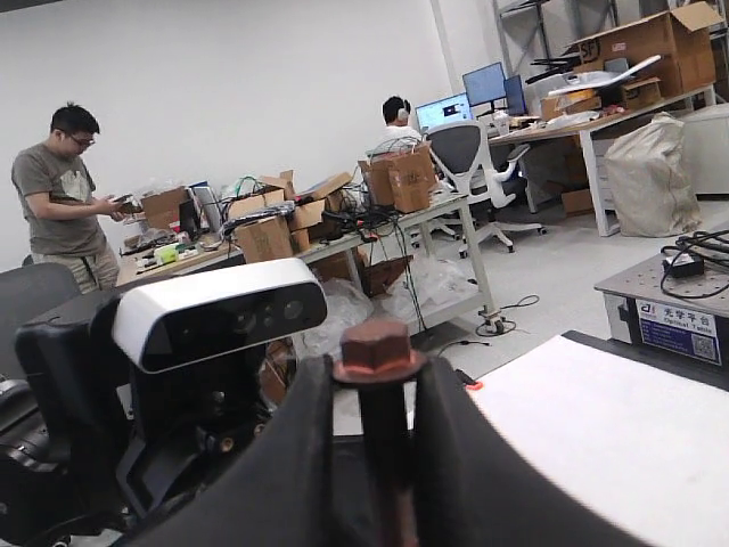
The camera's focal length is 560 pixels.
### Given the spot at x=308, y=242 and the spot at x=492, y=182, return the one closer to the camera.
the spot at x=308, y=242

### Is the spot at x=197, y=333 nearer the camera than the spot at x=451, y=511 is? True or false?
false

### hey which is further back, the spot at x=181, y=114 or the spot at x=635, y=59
the spot at x=181, y=114

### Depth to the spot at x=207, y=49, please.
4.00m

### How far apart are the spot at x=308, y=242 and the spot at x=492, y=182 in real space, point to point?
1.67m

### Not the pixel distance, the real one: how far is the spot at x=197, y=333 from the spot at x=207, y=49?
4.24m

